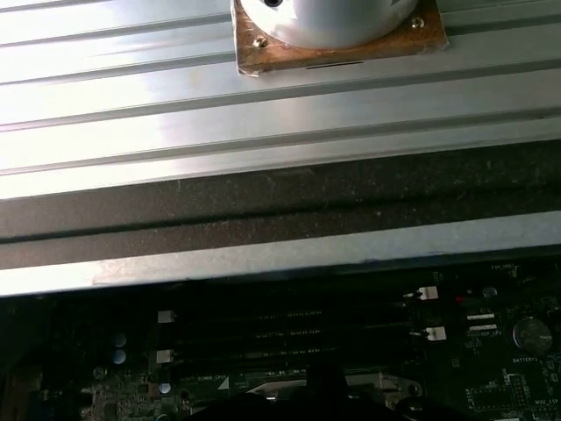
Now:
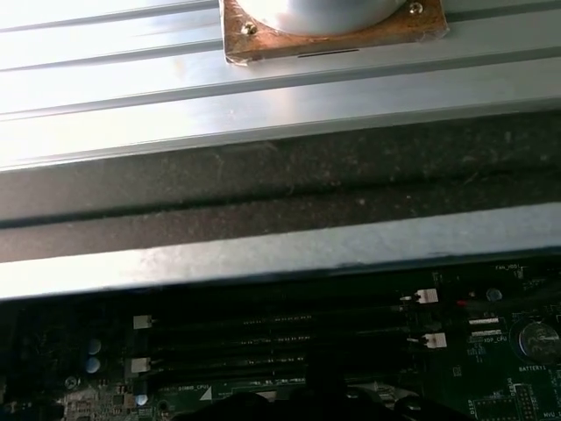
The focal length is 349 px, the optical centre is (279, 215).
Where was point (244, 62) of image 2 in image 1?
[255, 74]
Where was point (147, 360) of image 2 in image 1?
[171, 351]
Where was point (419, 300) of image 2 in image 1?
[421, 297]
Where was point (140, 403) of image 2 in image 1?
[164, 391]
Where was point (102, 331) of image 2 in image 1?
[127, 326]
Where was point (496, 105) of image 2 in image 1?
[493, 115]
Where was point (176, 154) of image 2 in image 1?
[237, 177]
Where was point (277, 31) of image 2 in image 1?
[286, 44]
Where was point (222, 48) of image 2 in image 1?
[234, 60]
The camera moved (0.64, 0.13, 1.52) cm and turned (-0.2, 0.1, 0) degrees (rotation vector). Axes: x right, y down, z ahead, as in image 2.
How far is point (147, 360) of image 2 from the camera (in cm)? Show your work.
Match in image 1: (171, 351)
Lens distortion: small
Corrected for the turn = (171, 351) rotated by (0.2, -0.1, 0) degrees = (170, 350)
Shift in x = 170 - 147 = 23 px
Pixels from centre = 170 - 279 = -109 px
Depth = (focal length * move right - pixels from centre * move ahead) / shift = (349 * 0.64 - (-109) * 1.52) / 23 = (223.36 - (-165.68)) / 23 = 389.04 / 23 = 16.9 cm
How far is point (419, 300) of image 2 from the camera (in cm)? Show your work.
Match in image 1: (421, 297)
Lens distortion: small
Corrected for the turn = (421, 297) rotated by (0.2, -0.1, 0) degrees = (420, 296)
Shift in y = 296 - 300 = -4 px, too small to triangulate
Depth by eye ≈ 17.3 cm
